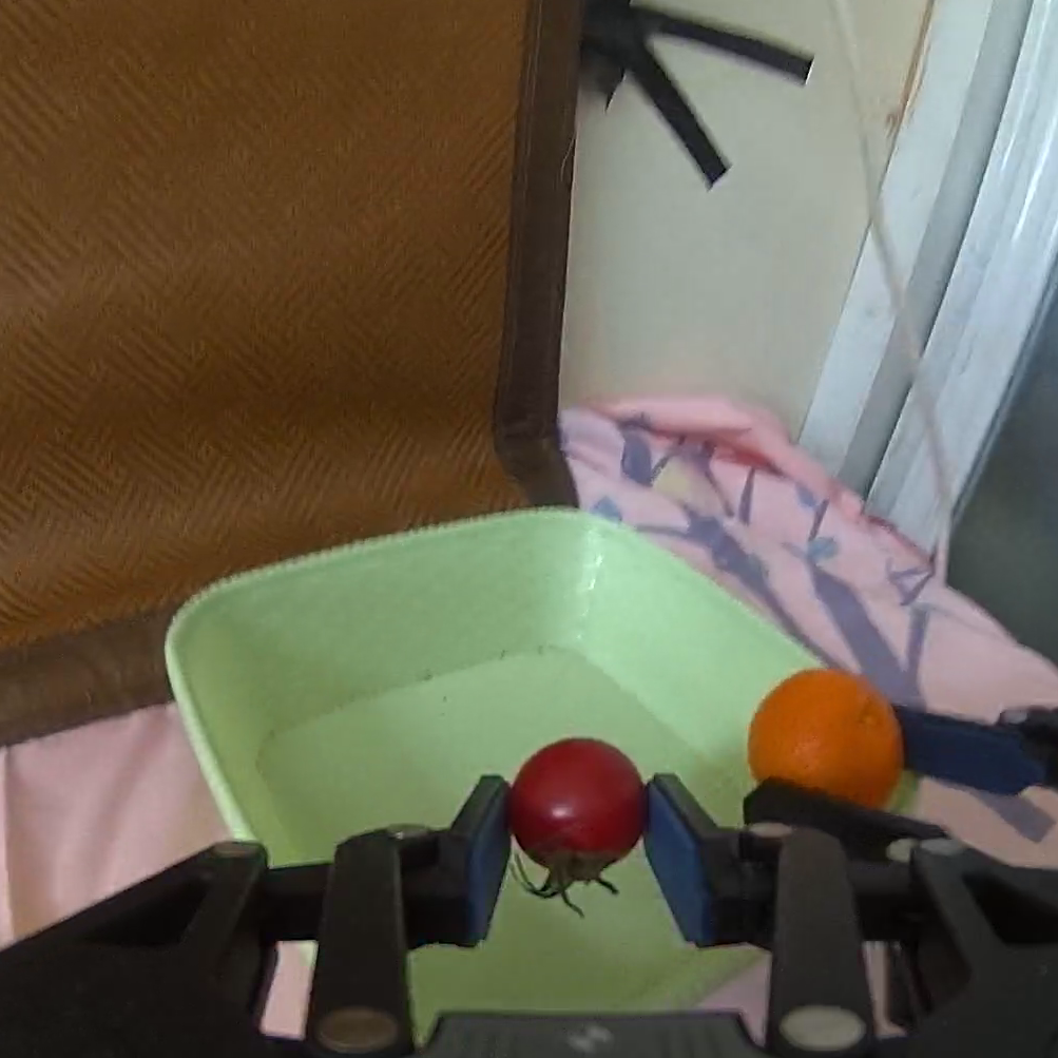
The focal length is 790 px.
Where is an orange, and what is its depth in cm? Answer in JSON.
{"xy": [826, 735], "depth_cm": 18.3}
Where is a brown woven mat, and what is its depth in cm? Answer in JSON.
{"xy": [127, 255], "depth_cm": 22.6}
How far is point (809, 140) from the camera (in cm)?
40.0
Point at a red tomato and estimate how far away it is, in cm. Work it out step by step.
Position in the image: (575, 799)
Opposite edges: (521, 847), (634, 765)
Apparent span = √((634 − 521)² + (847 − 765)²) = 140 px
Physical span ≈ 2.6 cm
Distance = focal length × physical span ÷ apparent span = 790 × 2.6 ÷ 140 = 14.7 cm
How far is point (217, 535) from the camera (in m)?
0.301
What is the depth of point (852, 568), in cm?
42.7
